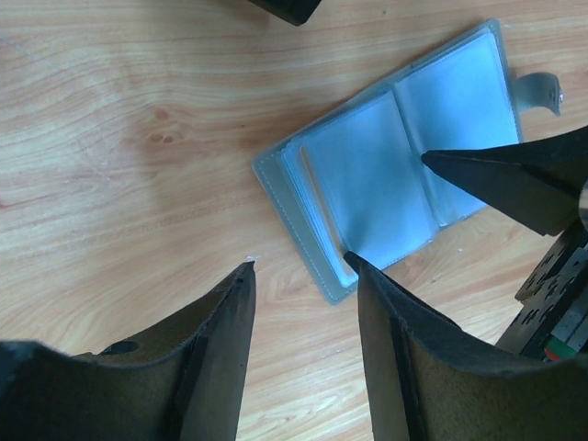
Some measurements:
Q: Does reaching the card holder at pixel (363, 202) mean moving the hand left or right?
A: right
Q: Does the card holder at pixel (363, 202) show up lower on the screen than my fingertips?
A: no
